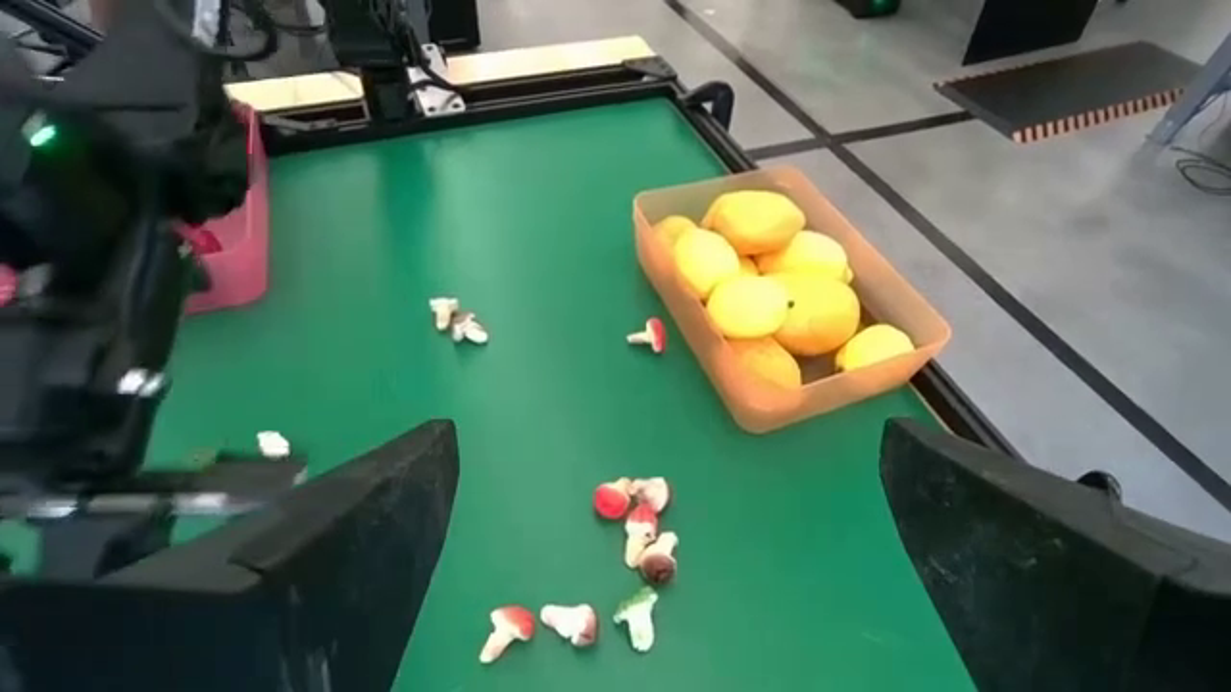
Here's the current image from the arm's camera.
The yellow oval fruit at 745,306 is roughly 6.2 cm across.
The range from the camera to the yellow oval fruit at 745,306 is 48.4 cm.
